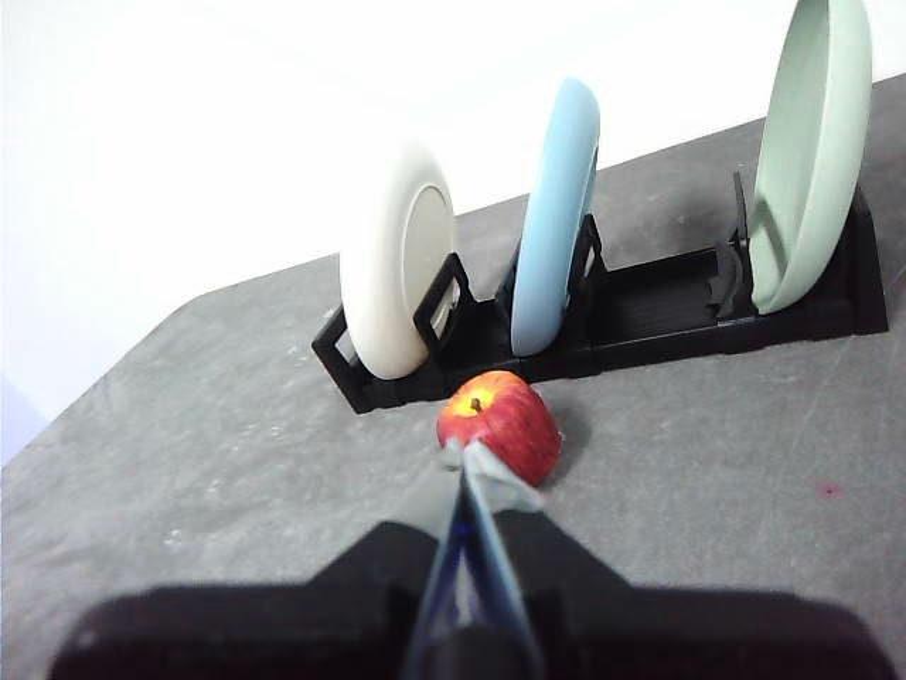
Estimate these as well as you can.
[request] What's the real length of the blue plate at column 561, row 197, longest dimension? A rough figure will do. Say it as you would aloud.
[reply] Eighteen centimetres.
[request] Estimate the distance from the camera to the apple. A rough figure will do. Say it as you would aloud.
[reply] Thirty-seven centimetres.
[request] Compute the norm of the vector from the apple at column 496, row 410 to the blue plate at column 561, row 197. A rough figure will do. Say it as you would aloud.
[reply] Thirteen centimetres.
